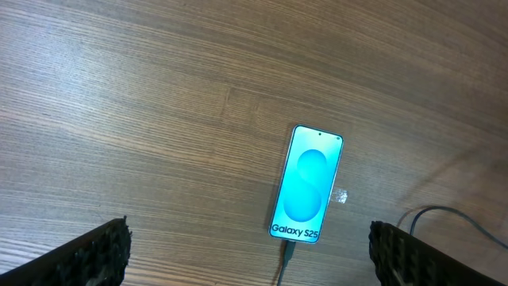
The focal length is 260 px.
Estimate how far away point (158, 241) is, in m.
0.304
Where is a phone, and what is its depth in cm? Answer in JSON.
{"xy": [313, 158], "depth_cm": 32.9}
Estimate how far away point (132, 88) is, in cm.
28.7
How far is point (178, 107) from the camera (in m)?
0.299
